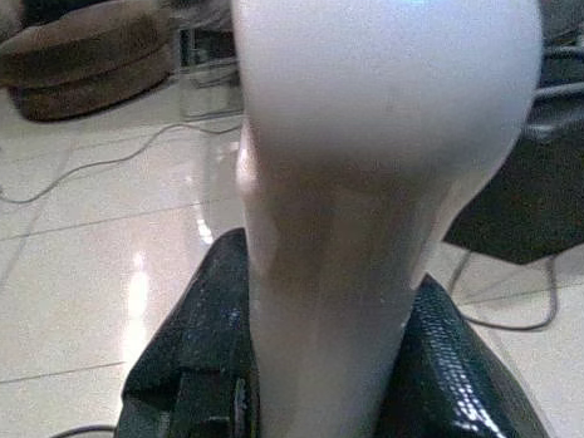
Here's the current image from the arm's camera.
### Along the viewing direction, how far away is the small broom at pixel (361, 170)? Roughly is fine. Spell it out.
sixty millimetres

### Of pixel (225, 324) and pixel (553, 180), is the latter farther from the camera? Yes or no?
yes

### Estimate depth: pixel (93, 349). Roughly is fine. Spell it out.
nine hundred seventy-eight millimetres

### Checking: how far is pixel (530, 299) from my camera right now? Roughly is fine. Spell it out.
nine hundred thirty-eight millimetres

